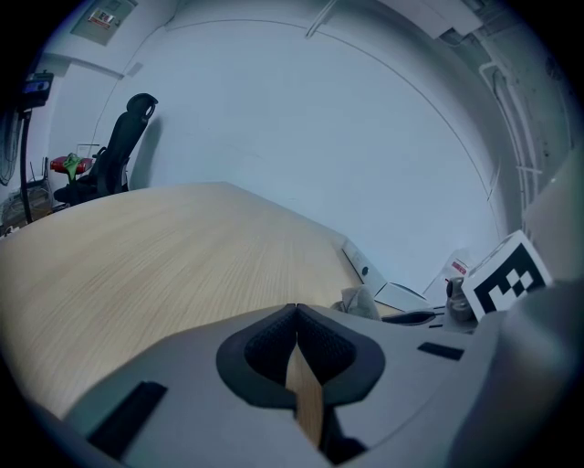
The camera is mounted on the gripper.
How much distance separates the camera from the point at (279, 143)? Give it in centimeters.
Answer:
It's 74.3 centimeters away.
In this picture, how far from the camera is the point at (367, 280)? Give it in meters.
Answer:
Depth: 0.344 meters.
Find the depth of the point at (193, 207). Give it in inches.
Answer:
About 12.6 inches from the camera.
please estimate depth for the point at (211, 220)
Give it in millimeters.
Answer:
308 millimeters from the camera.
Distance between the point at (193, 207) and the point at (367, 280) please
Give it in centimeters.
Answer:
Roughly 50.9 centimeters in a straight line.
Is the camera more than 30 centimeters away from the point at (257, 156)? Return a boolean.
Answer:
True
